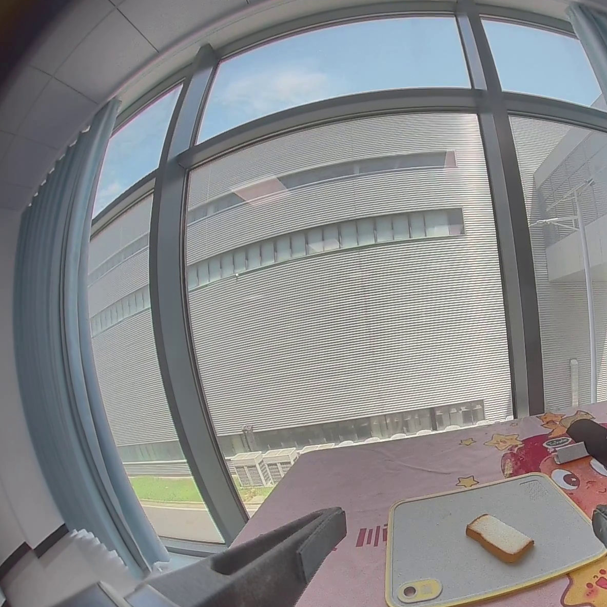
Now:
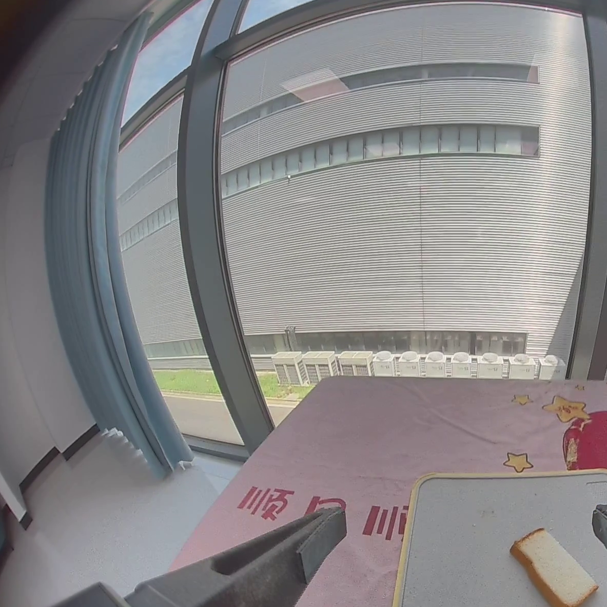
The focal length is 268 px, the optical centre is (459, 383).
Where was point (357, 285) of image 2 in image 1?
[318, 375]
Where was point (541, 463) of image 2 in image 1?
[485, 479]
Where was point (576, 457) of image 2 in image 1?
[512, 470]
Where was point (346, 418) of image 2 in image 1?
[328, 478]
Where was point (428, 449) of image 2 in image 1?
[397, 486]
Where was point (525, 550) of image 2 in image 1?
[475, 528]
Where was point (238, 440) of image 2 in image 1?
[216, 536]
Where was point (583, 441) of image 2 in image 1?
[517, 458]
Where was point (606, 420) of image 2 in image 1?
[536, 441]
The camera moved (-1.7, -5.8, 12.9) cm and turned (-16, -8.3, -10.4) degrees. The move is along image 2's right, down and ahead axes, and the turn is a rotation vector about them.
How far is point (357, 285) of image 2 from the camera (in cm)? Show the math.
In image 1: (318, 375)
Lens distortion: too large to triangulate
Depth by eye ≈ 86.0 cm
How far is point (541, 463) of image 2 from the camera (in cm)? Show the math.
In image 1: (485, 479)
Lens distortion: small
Corrected for the turn = (485, 479) rotated by (16, 8.3, 10.4) degrees = (512, 408)
Shift in y = 408 - 463 = -55 px
Pixels from centre = 408 - 383 = 25 px
Depth = (focal length × move down - pixels from centre × move ahead) / shift = (268 × (-5.8) - 25 × 12.9) / (-55) = (-1554.4 - 322.5) / (-55) = -1876.9 / (-55) = 34.1 cm
